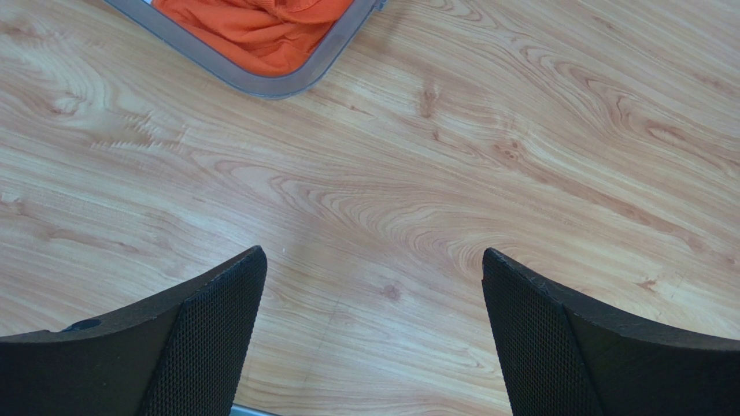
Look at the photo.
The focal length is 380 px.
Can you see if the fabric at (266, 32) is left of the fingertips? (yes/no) Yes
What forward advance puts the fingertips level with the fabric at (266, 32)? 0.190 m
